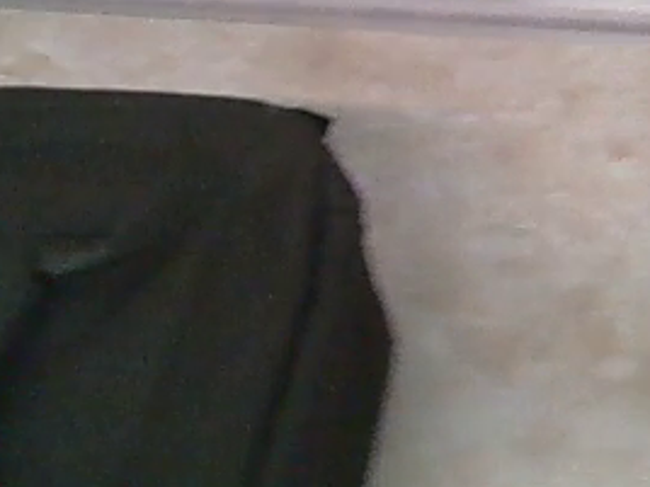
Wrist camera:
what is distance of the spot at pixel x=442, y=231 to the camera
(1) 170 mm
(2) 283 mm
(3) 777 mm
(4) 468 mm
-> (4)
what is distance of the spot at pixel x=209, y=294 to the camera
(1) 332 mm
(2) 189 mm
-> (1)
what is distance of the spot at pixel x=546, y=98 to the camera
(1) 514 mm
(2) 320 mm
-> (1)
what is distance of the spot at pixel x=367, y=98 to the camera
(1) 961 mm
(2) 539 mm
-> (2)
what is distance of the spot at pixel x=61, y=417 to the camera
(1) 1283 mm
(2) 496 mm
(3) 308 mm
(4) 797 mm
-> (3)
what is distance of the spot at pixel x=168, y=485 to the camera
(1) 464 mm
(2) 183 mm
(3) 740 mm
(4) 291 mm
-> (4)
Distance of the spot at pixel x=69, y=185 from the lens?
(1) 597 mm
(2) 373 mm
-> (2)
